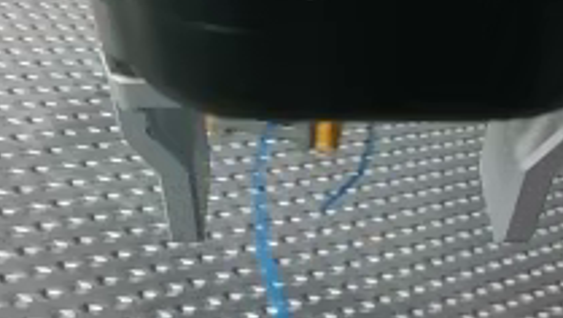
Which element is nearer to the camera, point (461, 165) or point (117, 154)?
point (117, 154)

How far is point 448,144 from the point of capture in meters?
0.626

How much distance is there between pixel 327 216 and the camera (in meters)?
0.493

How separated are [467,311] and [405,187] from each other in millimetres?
113

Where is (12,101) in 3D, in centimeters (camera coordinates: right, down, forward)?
(-15.6, -3.4, 47.8)

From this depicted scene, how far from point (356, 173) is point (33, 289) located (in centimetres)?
24.2

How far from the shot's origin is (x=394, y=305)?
0.448 m

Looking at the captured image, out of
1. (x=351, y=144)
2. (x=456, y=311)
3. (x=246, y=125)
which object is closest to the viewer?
(x=456, y=311)

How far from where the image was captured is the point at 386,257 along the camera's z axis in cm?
48.7

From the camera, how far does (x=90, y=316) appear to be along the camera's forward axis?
36.9cm

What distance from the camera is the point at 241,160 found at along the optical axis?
0.513 metres

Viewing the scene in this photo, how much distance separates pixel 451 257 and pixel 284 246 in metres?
0.115

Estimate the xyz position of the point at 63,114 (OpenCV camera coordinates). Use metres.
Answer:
(-0.129, -0.026, 0.484)

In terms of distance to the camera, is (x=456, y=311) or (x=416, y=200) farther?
(x=416, y=200)

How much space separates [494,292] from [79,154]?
10.10 inches

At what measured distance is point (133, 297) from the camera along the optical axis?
38.7cm

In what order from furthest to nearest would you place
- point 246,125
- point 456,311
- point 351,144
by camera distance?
point 351,144, point 246,125, point 456,311

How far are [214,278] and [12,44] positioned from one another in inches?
8.59

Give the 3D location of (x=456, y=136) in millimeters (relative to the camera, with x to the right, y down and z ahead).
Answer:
(137, -18, 641)

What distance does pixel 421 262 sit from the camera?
1.606ft

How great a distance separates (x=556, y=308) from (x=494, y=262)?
45 millimetres

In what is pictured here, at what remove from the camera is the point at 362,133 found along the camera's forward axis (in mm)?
591
